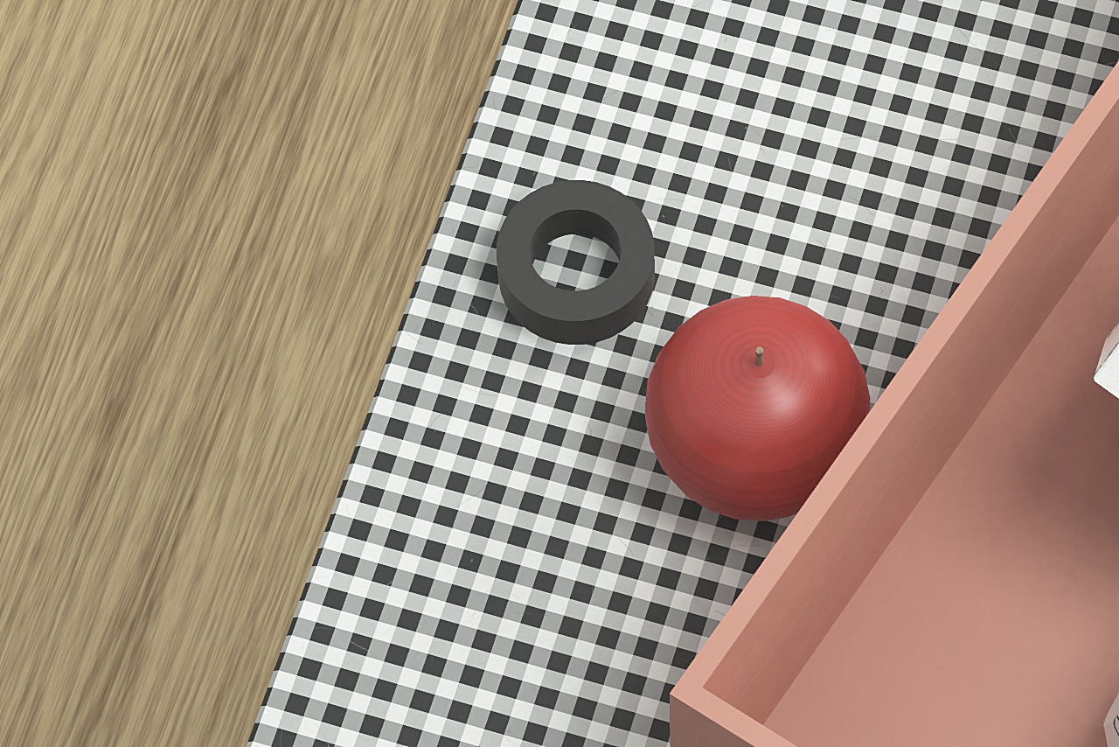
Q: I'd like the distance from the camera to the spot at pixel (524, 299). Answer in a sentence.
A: It's 1.47 meters away.
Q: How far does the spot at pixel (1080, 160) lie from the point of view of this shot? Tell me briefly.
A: Estimated at 1.38 meters.
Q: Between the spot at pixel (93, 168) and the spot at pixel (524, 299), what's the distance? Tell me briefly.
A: Approximately 0.77 meters.
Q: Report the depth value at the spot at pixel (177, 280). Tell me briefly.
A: About 2.17 meters.
